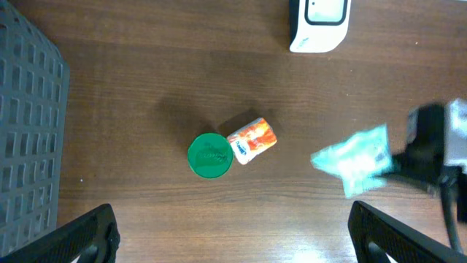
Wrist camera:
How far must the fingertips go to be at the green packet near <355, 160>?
about 22.0 cm
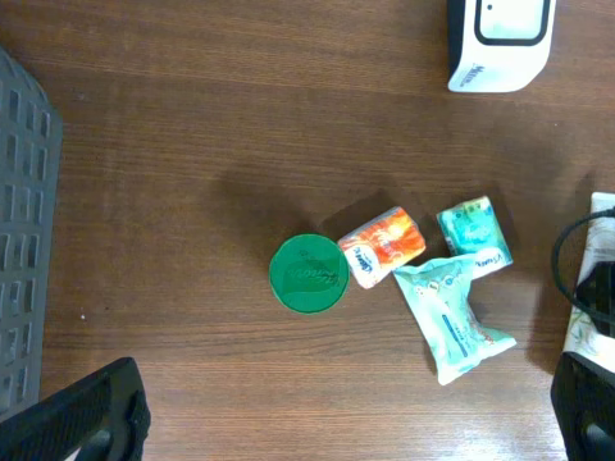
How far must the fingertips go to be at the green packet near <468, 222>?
about 34.6 cm
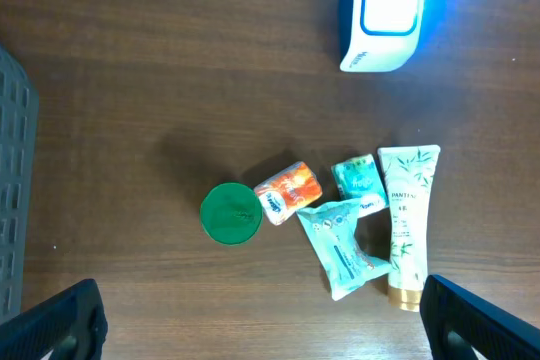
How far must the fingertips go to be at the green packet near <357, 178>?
about 34.6 cm
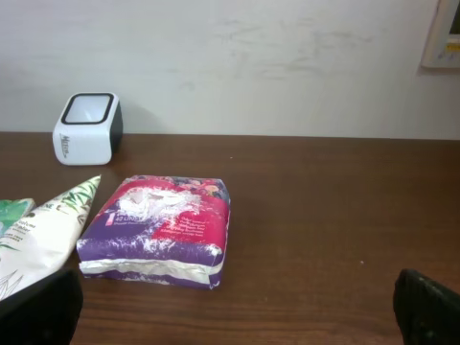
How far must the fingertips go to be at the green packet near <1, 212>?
about 36.6 cm
